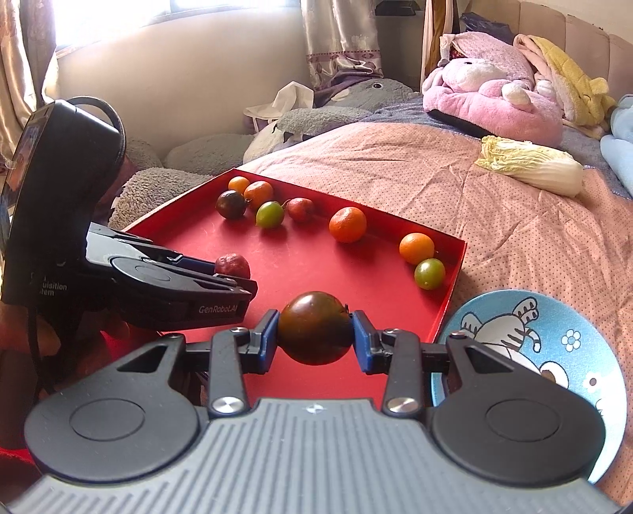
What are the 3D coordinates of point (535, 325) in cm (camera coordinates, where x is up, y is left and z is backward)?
(-7.7, -21.7, -22.4)

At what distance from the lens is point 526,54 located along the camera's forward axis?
0.855 metres

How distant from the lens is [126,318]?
10.8cm

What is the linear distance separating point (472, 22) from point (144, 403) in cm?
183.1

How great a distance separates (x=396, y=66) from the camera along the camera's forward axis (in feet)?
5.742

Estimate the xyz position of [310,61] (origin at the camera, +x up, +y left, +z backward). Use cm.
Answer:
(104.6, 2.5, -143.6)

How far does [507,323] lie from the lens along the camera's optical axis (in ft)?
0.761

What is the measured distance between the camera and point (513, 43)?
90.4 centimetres

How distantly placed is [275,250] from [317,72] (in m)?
1.526

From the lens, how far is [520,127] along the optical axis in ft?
1.511

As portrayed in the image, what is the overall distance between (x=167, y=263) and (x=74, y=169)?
0.143 meters

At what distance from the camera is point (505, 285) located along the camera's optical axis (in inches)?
10.65

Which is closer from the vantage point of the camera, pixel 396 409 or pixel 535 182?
pixel 396 409

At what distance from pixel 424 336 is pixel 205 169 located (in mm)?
1025

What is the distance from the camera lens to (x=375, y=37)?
1275mm

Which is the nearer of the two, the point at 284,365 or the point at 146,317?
the point at 146,317

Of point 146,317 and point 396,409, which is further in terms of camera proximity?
point 146,317

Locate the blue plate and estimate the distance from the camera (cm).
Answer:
(553, 356), 19.8 cm
